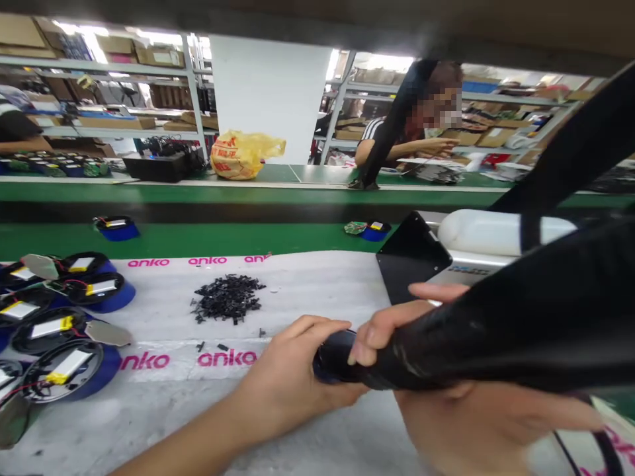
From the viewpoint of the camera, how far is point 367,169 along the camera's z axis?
72.6 centimetres

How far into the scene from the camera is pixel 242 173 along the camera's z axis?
656mm

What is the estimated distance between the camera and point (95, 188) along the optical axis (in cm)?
50.1

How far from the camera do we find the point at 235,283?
0.29 meters

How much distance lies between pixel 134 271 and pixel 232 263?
0.517 feet

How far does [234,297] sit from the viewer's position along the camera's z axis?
27.6 cm

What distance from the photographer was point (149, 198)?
0.56 metres

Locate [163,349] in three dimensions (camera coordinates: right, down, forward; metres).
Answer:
(-0.179, 0.174, 0.211)

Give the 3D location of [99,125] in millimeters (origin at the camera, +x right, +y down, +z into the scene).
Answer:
(-1631, -1140, 1232)

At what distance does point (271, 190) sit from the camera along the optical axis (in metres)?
0.71

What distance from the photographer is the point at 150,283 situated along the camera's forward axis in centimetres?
26.8

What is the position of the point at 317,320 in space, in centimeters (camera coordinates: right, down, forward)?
(-0.2, 12.1, 23.7)

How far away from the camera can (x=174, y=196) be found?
1.939ft
